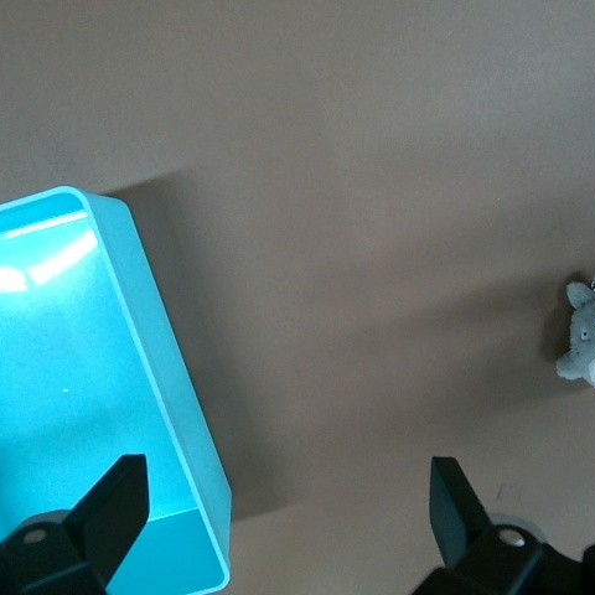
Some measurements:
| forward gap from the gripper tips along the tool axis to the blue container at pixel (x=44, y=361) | 26.0 cm |
